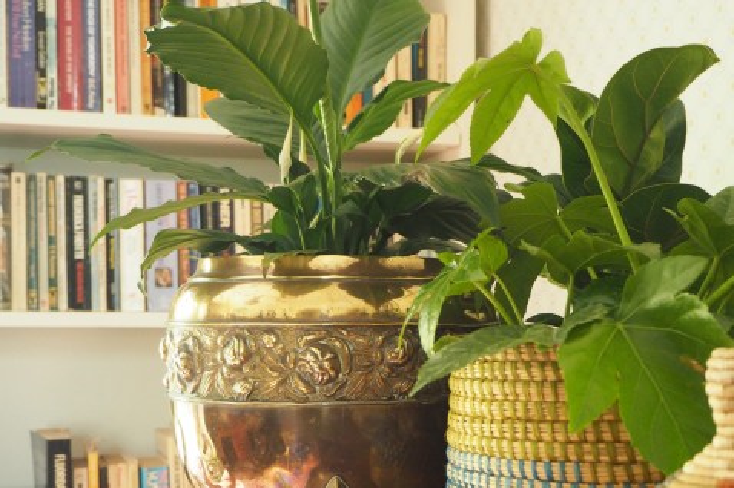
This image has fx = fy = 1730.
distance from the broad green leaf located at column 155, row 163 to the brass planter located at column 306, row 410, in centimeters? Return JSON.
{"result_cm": 20}

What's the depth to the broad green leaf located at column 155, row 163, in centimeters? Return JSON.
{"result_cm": 121}

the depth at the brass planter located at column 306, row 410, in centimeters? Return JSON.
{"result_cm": 118}

